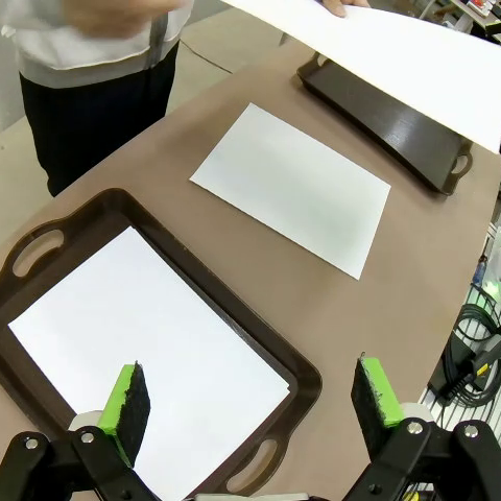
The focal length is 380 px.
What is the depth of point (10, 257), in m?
0.414
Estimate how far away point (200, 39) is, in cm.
205.5
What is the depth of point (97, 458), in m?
0.080
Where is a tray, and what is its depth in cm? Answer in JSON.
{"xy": [112, 211], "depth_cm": 49.6}
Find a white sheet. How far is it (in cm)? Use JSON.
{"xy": [267, 169], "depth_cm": 59.4}
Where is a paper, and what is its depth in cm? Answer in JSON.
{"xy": [121, 310], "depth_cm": 45.3}
